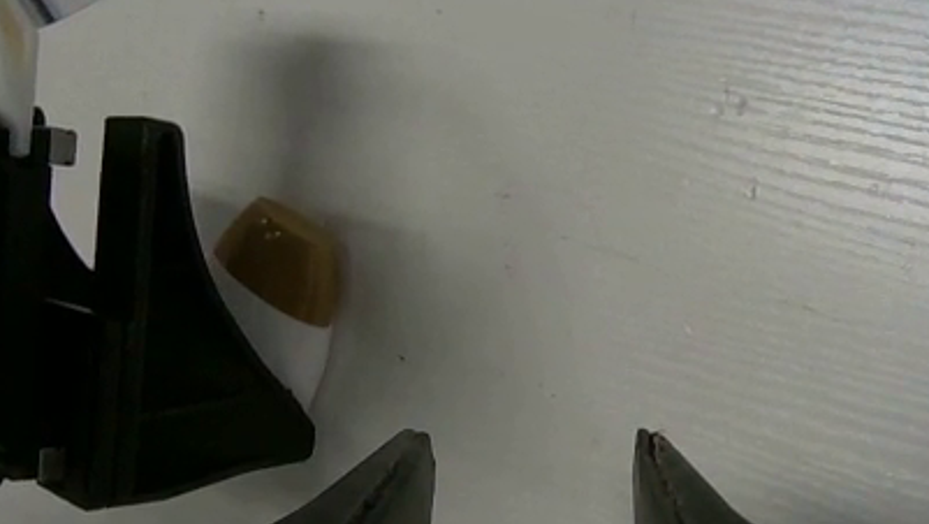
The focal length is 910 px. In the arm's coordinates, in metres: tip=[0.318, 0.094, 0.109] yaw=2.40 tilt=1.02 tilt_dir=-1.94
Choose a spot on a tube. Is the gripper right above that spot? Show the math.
Tube: at (283, 260)
Spot straight below the gripper: (742, 427)
Offset right in the image ≈ -0.149 m
Offset up in the image ≈ 0.050 m
Image right, in the arm's axes = (cos(yaw), sin(yaw)) = (cos(2.40), sin(2.40)) = (-0.737, 0.675)
Image up, in the arm's axes = (-sin(yaw), cos(yaw)) = (-0.675, -0.737)
Move = offset right × image right + offset up × image up = -0.149 × (-0.737, 0.675) + 0.050 × (-0.675, -0.737) = (0.076, -0.137) m
New position = tip + move = (0.318, 0.094) + (0.076, -0.137) = (0.394, -0.043) m
Distance to move = √(0.076² + (-0.137)²) = 0.157 m
Lined up (within 0.02 m)? 0.157 ≥ 0.02, so no
